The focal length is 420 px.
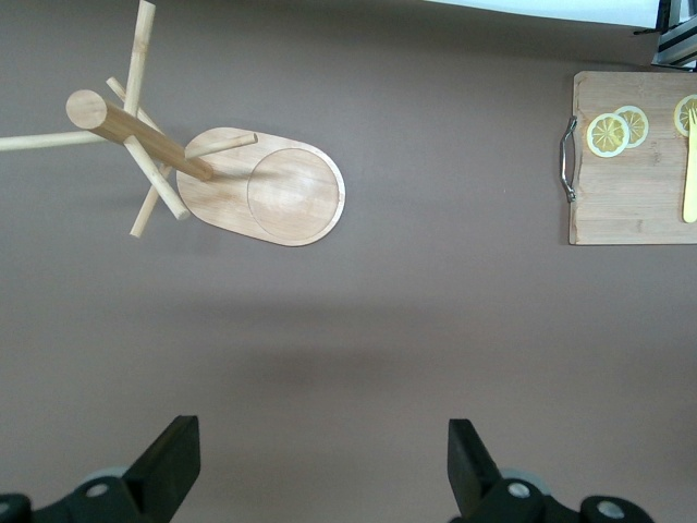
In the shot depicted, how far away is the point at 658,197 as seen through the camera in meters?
0.590

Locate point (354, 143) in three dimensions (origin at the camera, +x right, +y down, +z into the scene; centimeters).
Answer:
(0.3, -16.4, 56.4)

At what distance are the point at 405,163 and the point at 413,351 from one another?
0.855ft

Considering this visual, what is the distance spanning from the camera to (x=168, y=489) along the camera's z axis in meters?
0.125

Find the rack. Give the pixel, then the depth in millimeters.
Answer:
[273,185], 553 millimeters

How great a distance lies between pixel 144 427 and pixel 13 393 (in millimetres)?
173

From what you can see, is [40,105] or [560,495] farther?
[560,495]

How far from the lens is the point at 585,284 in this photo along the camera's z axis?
611 millimetres

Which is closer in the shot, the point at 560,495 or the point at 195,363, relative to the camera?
the point at 195,363

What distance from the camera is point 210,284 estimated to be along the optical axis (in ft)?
1.852

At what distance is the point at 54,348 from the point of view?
0.554 m

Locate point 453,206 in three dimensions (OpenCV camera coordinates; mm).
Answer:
(141, -83, 584)

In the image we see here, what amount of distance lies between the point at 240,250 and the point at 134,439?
29.9 cm

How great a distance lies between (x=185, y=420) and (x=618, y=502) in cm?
12.7

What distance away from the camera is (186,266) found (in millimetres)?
560

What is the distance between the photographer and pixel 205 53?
0.538 metres

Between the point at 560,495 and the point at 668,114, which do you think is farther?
the point at 560,495

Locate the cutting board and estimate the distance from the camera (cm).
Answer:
(637, 185), 58.6 cm

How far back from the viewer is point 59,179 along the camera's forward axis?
1.759 feet
